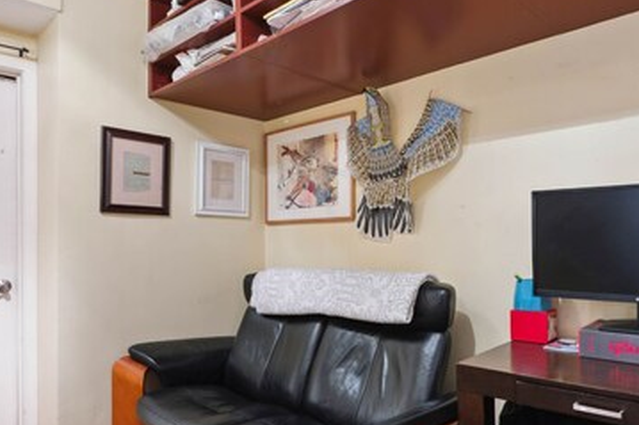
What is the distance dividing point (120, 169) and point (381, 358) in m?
1.67

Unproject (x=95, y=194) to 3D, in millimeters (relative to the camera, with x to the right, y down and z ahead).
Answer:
(-1148, -81, 2487)

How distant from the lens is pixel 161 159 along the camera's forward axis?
8.94ft

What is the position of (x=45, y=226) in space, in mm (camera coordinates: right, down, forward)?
(-1415, 84, 2502)

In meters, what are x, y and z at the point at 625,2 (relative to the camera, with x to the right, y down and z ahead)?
(1.04, -0.70, 1.63)

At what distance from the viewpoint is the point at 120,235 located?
2.56 meters

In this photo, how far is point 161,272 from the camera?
269cm

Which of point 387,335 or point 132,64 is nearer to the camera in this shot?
point 387,335

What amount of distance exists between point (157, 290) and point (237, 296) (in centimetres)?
53

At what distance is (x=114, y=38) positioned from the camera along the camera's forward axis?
104 inches

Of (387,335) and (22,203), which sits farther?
(22,203)

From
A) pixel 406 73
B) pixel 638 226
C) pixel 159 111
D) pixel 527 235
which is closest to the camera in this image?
pixel 638 226

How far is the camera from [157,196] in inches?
106

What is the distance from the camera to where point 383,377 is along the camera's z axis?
77.3 inches

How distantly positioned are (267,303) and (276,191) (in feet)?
2.71

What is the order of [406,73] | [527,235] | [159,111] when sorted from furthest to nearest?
1. [159,111]
2. [406,73]
3. [527,235]

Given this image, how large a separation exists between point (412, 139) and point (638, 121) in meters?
0.91

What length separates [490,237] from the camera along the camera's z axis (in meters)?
2.03

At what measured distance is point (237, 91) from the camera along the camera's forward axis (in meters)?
2.60

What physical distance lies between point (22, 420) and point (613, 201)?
2974 mm

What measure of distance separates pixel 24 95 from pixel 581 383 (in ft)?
9.48

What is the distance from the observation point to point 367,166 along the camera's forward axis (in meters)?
2.43

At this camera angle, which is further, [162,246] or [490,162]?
[162,246]
